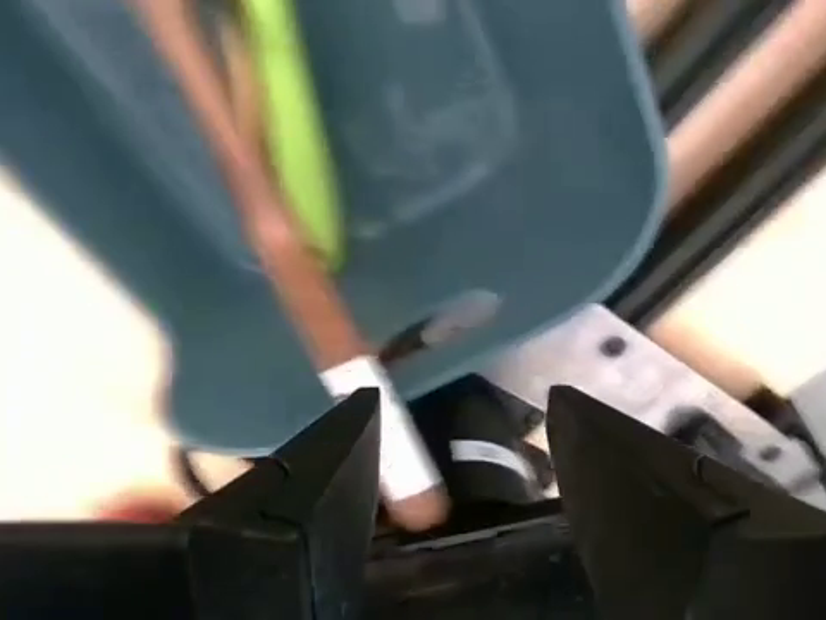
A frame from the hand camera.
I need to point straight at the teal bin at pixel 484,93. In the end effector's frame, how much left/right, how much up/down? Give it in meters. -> right: 0.014 / up: 0.059
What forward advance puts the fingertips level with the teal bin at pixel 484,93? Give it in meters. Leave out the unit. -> 0.103
